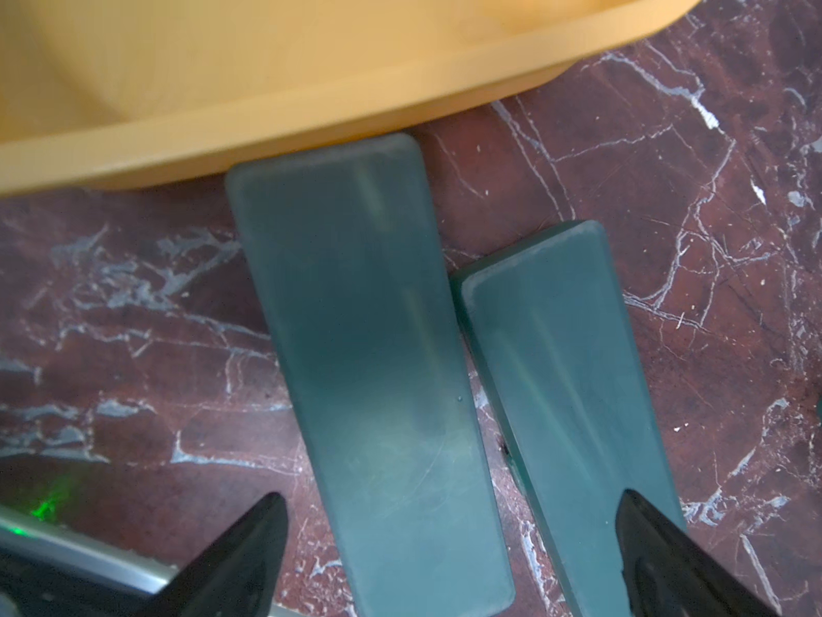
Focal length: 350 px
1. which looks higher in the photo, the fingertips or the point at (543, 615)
the fingertips
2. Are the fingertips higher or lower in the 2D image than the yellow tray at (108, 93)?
lower
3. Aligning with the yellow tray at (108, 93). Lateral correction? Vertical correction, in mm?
left: 124 millimetres and up: 96 millimetres
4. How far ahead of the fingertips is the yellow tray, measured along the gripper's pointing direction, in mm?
82 millimetres
